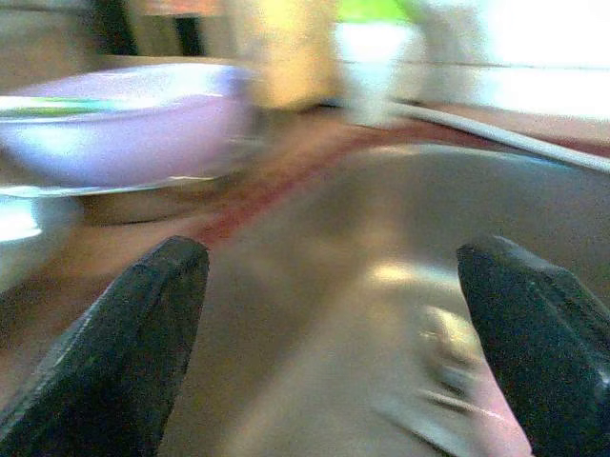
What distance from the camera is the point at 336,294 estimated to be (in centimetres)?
34.1

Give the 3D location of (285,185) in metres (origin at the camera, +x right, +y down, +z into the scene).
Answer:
(-0.014, -0.026, 0.262)

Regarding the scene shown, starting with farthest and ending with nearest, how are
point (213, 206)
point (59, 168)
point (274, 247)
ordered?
point (274, 247) > point (213, 206) > point (59, 168)

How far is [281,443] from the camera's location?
25.8 centimetres

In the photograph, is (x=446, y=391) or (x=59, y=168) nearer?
(x=59, y=168)

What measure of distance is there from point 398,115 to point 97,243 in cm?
26.7

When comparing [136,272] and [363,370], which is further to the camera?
[363,370]

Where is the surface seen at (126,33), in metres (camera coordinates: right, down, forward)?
(-0.167, -0.177, 0.355)

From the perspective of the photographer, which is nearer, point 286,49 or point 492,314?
point 492,314

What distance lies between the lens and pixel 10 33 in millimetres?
303

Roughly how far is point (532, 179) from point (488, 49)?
13.8 cm

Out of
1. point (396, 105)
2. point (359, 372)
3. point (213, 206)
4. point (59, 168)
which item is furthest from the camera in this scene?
point (396, 105)

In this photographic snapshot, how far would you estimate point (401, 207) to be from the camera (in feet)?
1.124

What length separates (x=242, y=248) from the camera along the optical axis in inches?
9.06

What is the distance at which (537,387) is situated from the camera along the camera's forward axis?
0.070 m

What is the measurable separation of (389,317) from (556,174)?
0.577ft

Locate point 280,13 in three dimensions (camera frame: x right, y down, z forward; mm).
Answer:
(-20, -168, 304)

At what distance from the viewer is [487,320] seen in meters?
0.086

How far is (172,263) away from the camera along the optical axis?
0.257 ft

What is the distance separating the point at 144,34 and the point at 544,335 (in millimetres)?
383

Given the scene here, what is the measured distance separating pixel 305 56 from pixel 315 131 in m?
0.071

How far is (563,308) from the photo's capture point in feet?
0.215

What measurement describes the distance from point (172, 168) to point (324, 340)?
0.619ft
